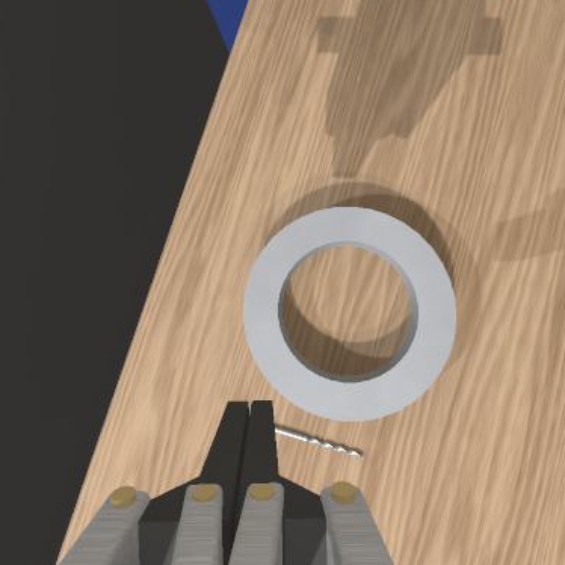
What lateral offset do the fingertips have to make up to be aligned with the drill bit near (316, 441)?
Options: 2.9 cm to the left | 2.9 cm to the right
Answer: 2.9 cm to the right
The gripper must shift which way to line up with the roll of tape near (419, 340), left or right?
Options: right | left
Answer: right
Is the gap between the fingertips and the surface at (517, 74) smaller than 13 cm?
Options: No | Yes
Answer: No
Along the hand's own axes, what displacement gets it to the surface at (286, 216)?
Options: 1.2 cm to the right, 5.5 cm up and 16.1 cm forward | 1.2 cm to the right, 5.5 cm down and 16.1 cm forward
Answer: 1.2 cm to the right, 5.5 cm up and 16.1 cm forward
